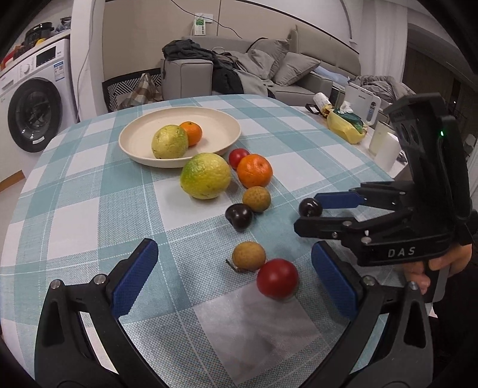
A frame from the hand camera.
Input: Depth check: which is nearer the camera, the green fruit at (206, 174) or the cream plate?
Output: the green fruit
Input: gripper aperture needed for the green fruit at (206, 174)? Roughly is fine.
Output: 5 cm
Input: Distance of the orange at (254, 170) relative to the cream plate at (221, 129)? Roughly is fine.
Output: 16 cm
